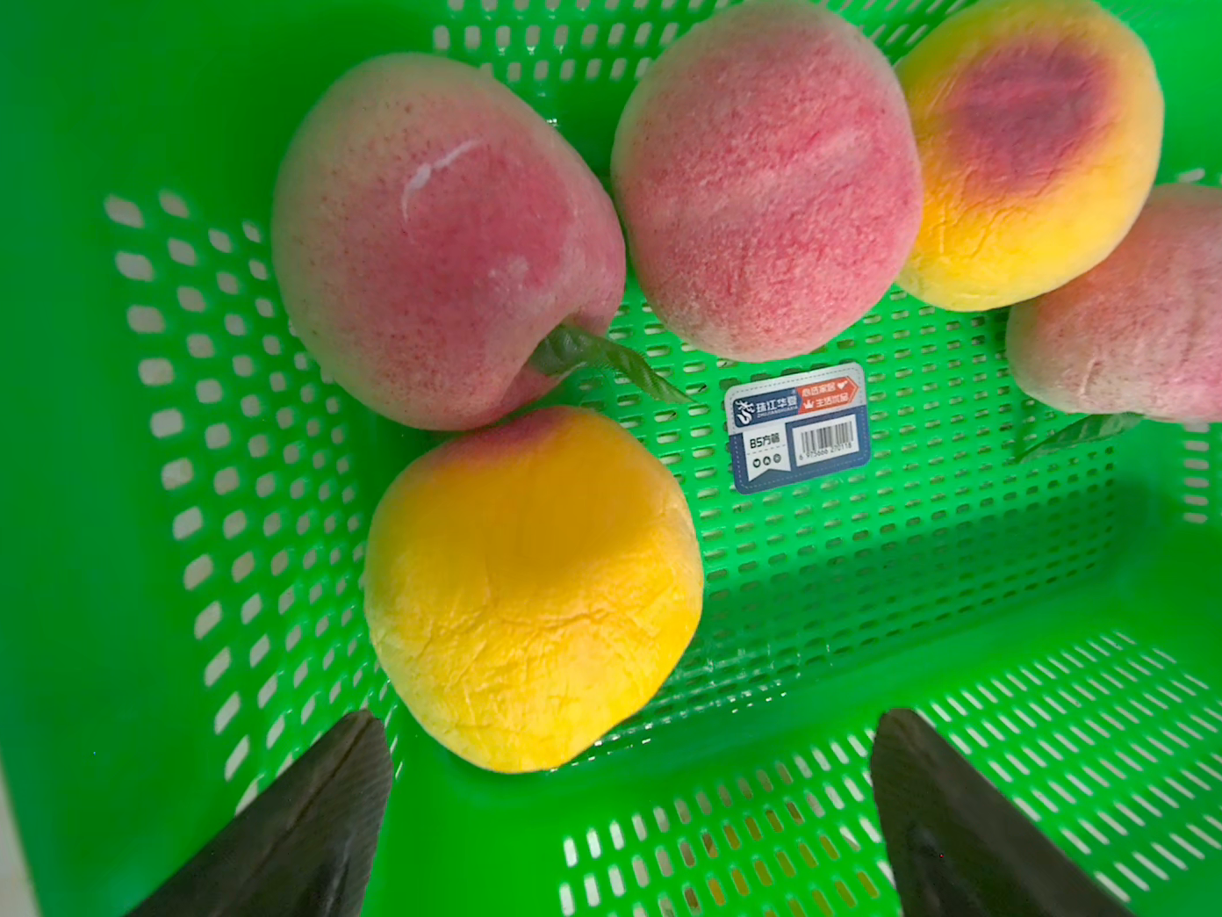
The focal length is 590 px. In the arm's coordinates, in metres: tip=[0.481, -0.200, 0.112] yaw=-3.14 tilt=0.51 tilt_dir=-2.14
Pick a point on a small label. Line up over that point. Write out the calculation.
Small label: at (794, 419)
Going straight down, the gripper lands at: (594, 698)
Error right in the image ≈ 0.085 m
Error up in the image ≈ 0.046 m
Image right, in the arm's axes = (cos(yaw), sin(yaw)) = (cos(-3.14), sin(-3.14)) = (-1.000, -0.002)
Image up, in the arm's axes = (-sin(yaw), cos(yaw)) = (0.002, -1.000)
Move = error right * image right + error up * image up = 0.085 * (-1.000, -0.002) + 0.046 * (0.002, -1.000) = (-0.085, -0.046) m
New position = tip + move = (0.481, -0.200) + (-0.085, -0.046) = (0.396, -0.246) m
Distance to move = sqrt((-0.085)^2 + (-0.046)^2) = 0.097 m
Lined up before moving (within 0.02 m)? 0.097 >= 0.02, so no
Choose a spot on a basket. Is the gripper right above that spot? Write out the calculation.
Basket: at (1162, 620)
Going straight down, the gripper lands at: (594, 698)
Error right in the image ≈ 0.248 m
Error up in the image ≈ -0.032 m, after correcting for the viewing angle (in raw pixels, the point is above the landing spot)
Image right, in the arm's axes = (cos(yaw), sin(yaw)) = (cos(-3.14), sin(-3.14)) = (-1.000, -0.002)
Image up, in the arm's axes = (-sin(yaw), cos(yaw)) = (0.002, -1.000)
Move = error right * image right + error up * image up = 0.248 * (-1.000, -0.002) + (-0.032) * (0.002, -1.000) = (-0.248, 0.032) m
New position = tip + move = (0.481, -0.200) + (-0.248, 0.032) = (0.233, -0.168) m
Distance to move = sqrt((-0.248)^2 + 0.032^2) = 0.250 m
Lined up (within 0.02 m)? 0.250 >= 0.02, so no
